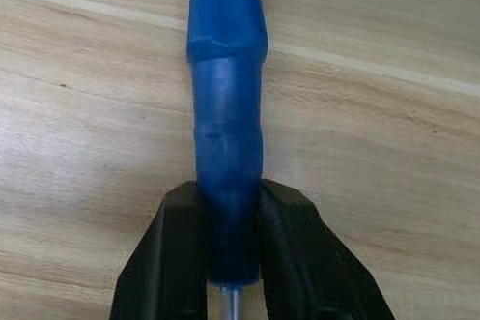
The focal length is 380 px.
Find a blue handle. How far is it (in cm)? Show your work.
Pixel: (228, 39)
Endpoints: (194, 106), (259, 106)
Span in the image = 259 - 194 = 65 px
Physical span ≈ 1.6 cm
Distance = focal length × physical span / span in the image = 380 × 1.6 / 65 = 9.4 cm
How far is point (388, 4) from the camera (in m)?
0.12
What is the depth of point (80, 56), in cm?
11.1
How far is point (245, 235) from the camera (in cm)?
9.0
